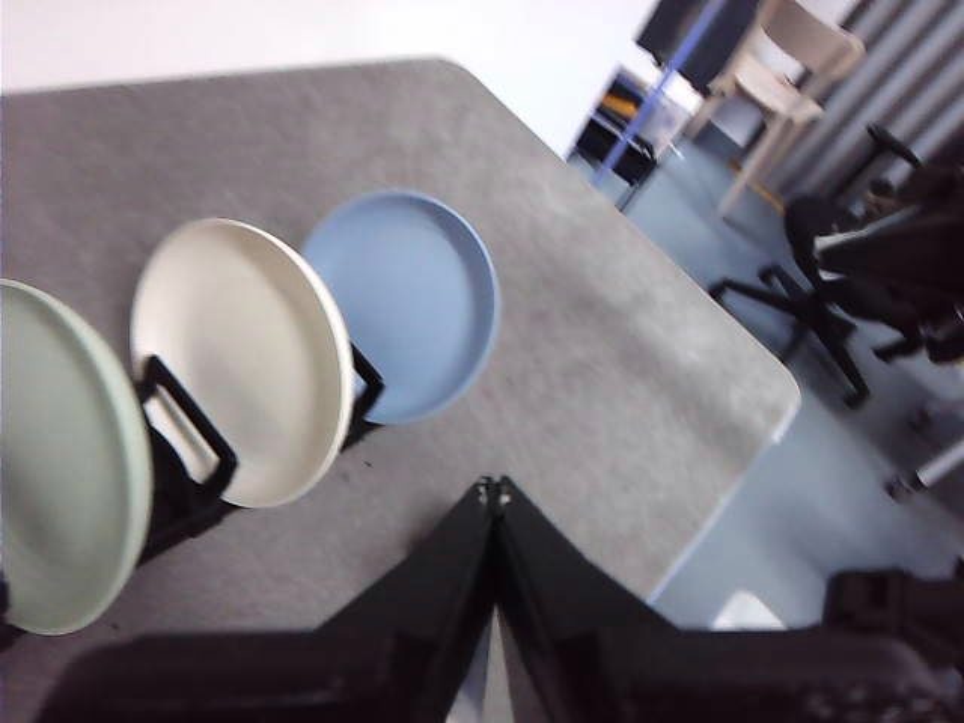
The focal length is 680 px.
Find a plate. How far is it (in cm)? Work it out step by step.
Pixel: (407, 267)
Endpoints: (372, 194), (453, 400)
Apparent size = sqrt((453 - 372)^2 + (400 - 194)^2) = 221 px
Real size ≈ 19.1 cm
Depth = focal length * real size / apparent size = 680 * 19.1 / 221 = 58.8 cm
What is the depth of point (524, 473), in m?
0.664
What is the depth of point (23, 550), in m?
0.423
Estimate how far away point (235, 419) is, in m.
0.505
